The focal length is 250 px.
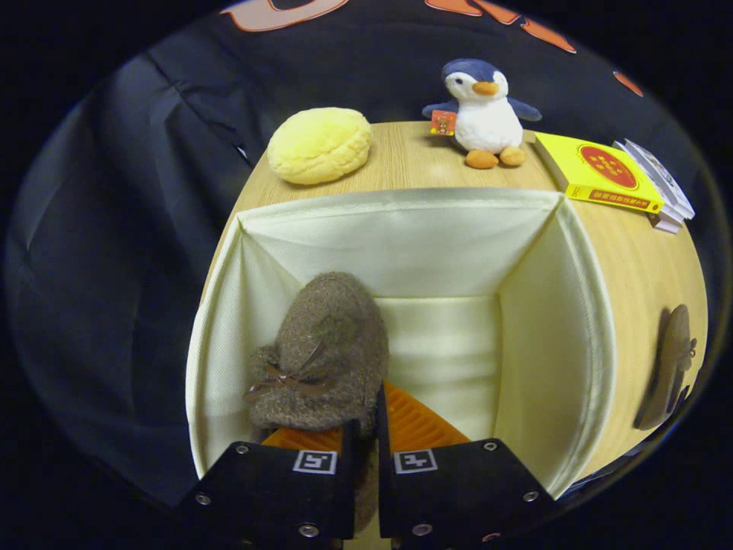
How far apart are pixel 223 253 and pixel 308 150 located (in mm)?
239

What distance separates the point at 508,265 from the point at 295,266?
16.9cm

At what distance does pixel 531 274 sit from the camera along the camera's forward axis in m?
0.156

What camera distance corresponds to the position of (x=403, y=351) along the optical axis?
23.6 cm

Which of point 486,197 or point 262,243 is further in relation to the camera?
point 262,243

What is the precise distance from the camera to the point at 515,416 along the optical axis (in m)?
0.145

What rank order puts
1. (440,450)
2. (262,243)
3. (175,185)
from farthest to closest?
(175,185) > (262,243) > (440,450)

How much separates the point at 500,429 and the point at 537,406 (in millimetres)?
82

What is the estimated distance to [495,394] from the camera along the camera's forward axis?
0.196m

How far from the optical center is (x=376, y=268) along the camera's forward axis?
196 millimetres

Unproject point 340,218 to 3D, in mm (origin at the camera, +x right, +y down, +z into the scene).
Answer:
(-15, -38, 143)

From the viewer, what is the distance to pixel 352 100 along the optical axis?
1.609 ft

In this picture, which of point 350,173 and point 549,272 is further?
point 350,173

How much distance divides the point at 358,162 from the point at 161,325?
64.8 cm

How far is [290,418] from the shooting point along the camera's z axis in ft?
0.288

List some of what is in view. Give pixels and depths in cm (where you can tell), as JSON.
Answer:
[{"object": "open storage box", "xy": [406, 237], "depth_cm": 15.5}, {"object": "fuzzy brown shoe", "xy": [321, 351]}, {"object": "penguin plush", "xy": [484, 114], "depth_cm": 26.7}, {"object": "yellow book", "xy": [596, 174]}, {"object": "yellow bun-shaped plush", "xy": [320, 145], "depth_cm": 29.4}]

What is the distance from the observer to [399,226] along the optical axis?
5.75 inches

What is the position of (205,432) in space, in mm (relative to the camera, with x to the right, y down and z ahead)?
(-89, 97, 88)
